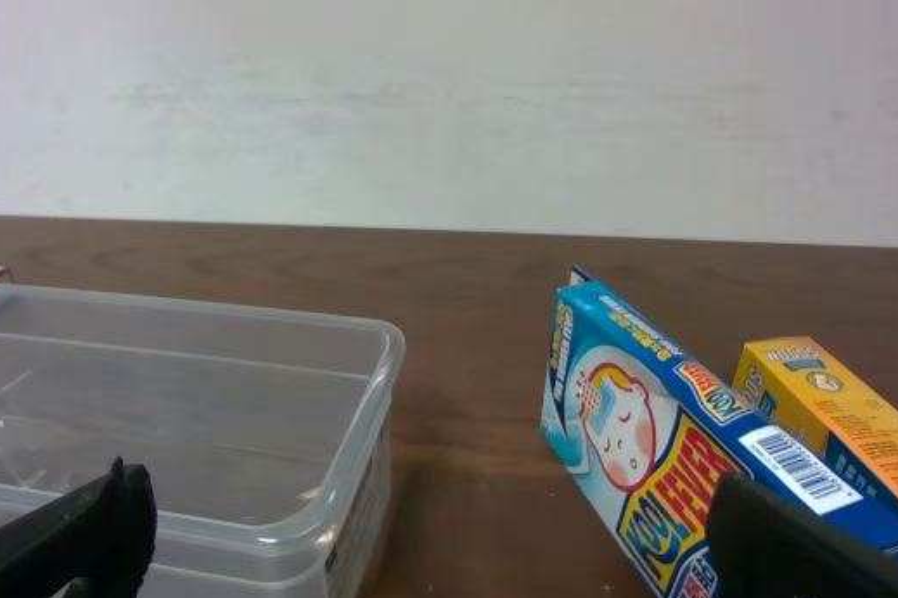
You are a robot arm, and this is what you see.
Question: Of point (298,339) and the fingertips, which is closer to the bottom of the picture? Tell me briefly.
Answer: The fingertips are nearer the bottom of the picture than point (298,339).

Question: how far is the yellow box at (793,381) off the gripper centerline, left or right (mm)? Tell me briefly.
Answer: Probably 192mm right.

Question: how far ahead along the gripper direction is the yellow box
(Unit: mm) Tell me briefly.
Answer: Around 182mm to go.

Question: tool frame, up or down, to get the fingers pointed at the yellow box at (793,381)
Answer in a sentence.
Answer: You'd move down.

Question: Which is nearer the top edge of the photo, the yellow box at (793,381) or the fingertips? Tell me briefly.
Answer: The yellow box at (793,381) is nearer the top of the photo than the fingertips.

